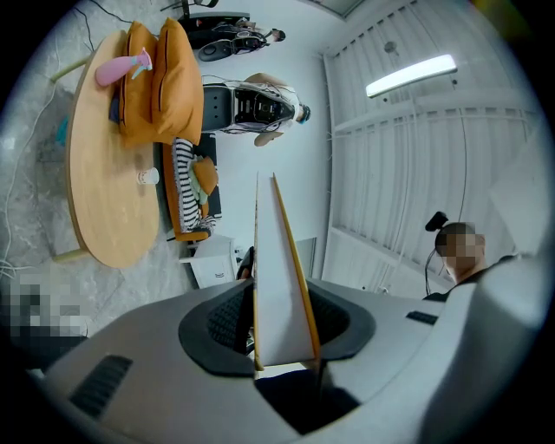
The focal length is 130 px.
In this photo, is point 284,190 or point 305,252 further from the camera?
point 305,252

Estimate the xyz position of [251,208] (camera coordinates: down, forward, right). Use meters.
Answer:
(-0.201, 2.180, -0.400)

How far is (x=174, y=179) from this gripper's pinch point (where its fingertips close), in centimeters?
153.2

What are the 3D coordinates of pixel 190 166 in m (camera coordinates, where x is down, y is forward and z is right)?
(-0.611, 1.258, -0.955)

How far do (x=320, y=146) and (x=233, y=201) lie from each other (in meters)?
1.891

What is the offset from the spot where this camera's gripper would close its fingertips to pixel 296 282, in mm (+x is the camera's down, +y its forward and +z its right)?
(-4, -11, 8)

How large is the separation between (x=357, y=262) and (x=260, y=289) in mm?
2758

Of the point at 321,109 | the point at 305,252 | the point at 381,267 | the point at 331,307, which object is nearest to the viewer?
the point at 331,307

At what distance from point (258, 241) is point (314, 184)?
8.298 ft

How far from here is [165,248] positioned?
128.1cm

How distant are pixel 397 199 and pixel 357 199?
2.406 feet

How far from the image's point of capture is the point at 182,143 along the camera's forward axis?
110.5 cm

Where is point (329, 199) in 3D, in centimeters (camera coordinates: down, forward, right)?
(-43.4, 262.8, 112.3)

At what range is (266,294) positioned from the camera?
93mm

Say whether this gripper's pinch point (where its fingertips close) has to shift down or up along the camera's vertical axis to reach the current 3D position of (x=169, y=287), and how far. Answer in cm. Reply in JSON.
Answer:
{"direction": "down", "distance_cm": 73.7}

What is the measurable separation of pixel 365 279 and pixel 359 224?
104.8 cm

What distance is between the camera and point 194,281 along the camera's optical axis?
2.002 metres

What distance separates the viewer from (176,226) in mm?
1278

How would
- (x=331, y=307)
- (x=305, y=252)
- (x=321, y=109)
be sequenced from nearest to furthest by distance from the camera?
(x=331, y=307) → (x=321, y=109) → (x=305, y=252)

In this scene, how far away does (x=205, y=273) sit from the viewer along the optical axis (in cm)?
176.1

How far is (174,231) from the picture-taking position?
4.233 feet

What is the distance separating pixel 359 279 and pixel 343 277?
1.521 ft

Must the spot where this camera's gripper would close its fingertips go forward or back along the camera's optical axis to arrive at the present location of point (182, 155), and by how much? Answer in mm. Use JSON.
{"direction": "forward", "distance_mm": 1035}

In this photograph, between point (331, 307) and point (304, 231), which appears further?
point (304, 231)

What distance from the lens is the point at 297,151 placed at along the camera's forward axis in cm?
213.7

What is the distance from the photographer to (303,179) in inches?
91.53

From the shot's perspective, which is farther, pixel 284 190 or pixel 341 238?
pixel 341 238
